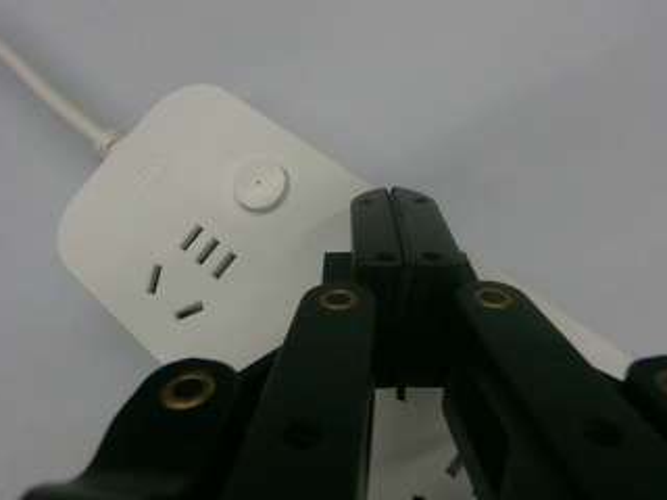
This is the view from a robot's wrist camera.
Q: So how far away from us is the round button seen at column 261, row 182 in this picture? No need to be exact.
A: approximately 12cm
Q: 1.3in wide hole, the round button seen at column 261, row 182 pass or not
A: yes
